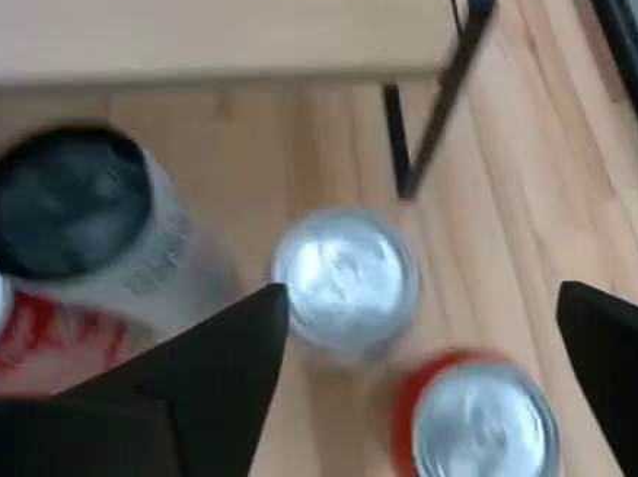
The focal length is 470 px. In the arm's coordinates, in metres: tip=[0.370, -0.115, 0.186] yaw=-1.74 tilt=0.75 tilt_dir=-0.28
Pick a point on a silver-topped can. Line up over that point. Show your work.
Silver-topped can: pixel (345, 277)
Where the gripper would land: (388, 341)
Error right in the picture ≈ -0.018 m
Error up in the picture ≈ 0.022 m
Picture right, in the arm's axes = (cos(yaw), sin(yaw)) = (cos(-1.74), sin(-1.74)) = (-0.168, -0.986)
Picture up, in the arm's axes = (-sin(yaw), cos(yaw)) = (0.986, -0.168)
Move = error right * picture right + error up * picture up = -0.018 * (-0.168, -0.986) + 0.022 * (0.986, -0.168) = (0.025, 0.014) m
Goal = tip + move = (0.370, -0.115) + (0.025, 0.014) = (0.395, -0.101) m
Length of the move = sqrt(0.025^2 + 0.014^2) = 0.029 m
Lined up before moving (within 0.02 m)? 0.029 >= 0.02, so no
